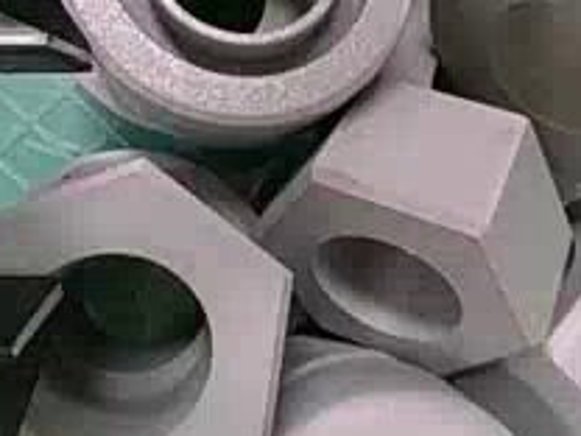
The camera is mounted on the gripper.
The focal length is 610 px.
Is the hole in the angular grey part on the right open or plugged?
Open
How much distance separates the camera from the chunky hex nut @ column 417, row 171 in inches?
6.5
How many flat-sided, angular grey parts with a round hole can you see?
Two
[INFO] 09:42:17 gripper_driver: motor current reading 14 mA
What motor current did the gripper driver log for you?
The gripper driver logged a motor current of 14 mA.
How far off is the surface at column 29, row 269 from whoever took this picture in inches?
6.1
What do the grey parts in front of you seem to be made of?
Dull grey metal
